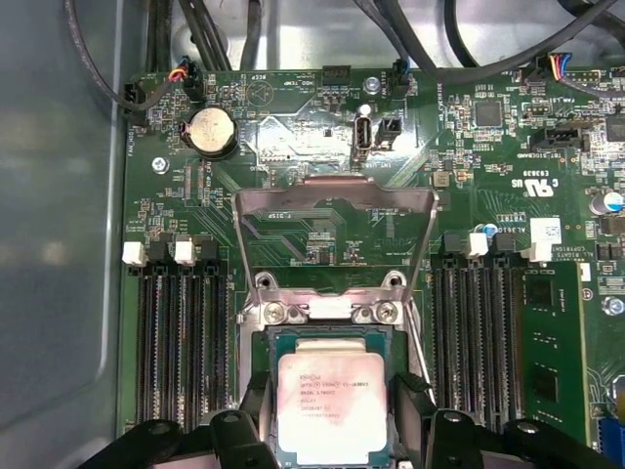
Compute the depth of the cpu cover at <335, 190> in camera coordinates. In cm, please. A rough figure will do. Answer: approximately 17 cm
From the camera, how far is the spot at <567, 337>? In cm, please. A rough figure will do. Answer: approximately 13 cm
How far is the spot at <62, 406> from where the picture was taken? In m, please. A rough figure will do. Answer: approximately 0.13 m
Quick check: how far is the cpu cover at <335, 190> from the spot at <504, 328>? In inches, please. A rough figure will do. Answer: approximately 4 in
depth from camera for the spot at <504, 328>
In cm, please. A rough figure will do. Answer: approximately 16 cm
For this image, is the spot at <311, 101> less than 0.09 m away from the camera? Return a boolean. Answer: false
